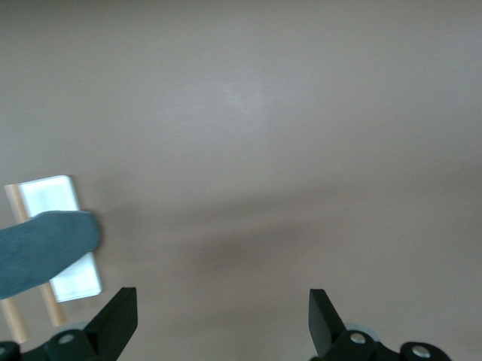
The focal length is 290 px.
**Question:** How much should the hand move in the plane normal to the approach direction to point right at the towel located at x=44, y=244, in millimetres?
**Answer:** Go 284 millimetres to the left and 51 millimetres down.

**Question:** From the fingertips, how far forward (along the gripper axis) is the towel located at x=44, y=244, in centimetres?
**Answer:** Around 26.0 centimetres to go.

